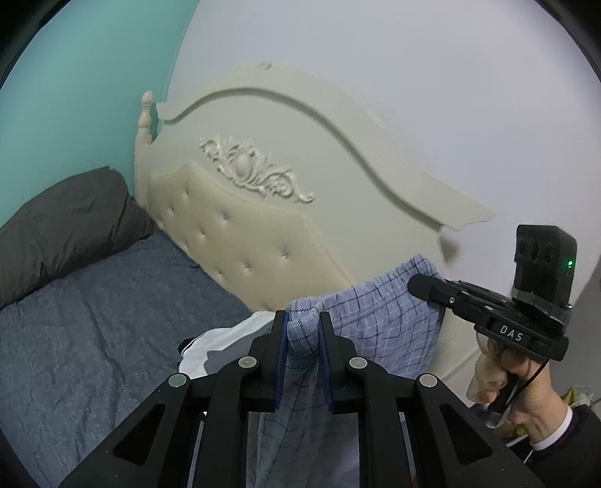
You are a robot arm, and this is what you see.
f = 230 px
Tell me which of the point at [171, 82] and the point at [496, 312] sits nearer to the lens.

The point at [496, 312]

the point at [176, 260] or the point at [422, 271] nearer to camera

The point at [422, 271]

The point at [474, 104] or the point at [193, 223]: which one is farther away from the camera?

The point at [193, 223]

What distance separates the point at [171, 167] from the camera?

66.2 cm

